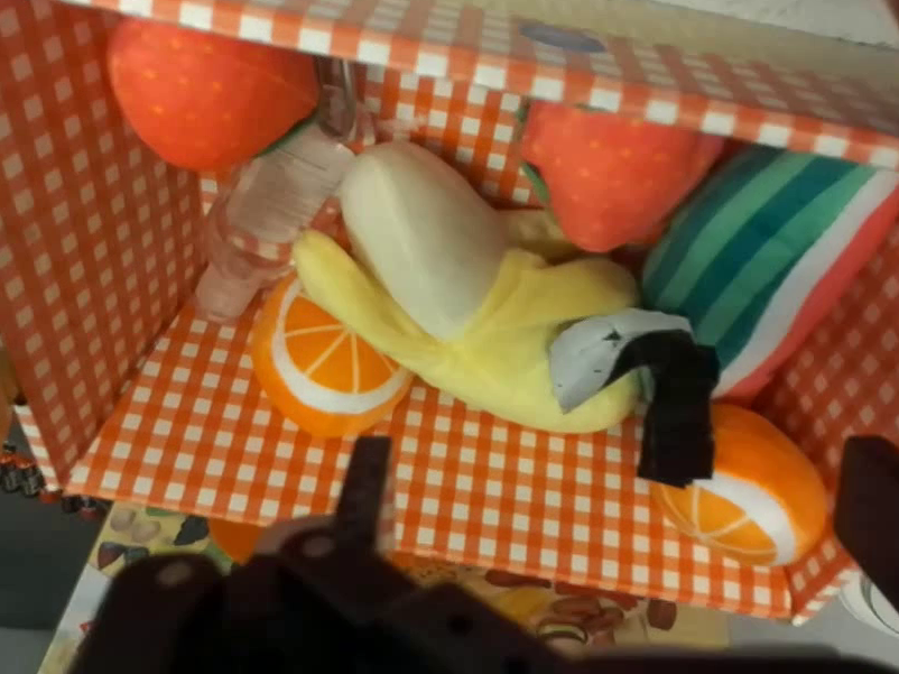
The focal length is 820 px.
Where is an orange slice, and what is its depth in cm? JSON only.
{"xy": [328, 353], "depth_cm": 26.4}
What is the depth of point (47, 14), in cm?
19.1
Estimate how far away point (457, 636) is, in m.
0.090
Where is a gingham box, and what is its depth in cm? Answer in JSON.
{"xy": [10, 158], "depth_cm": 19.7}
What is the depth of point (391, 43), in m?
0.143
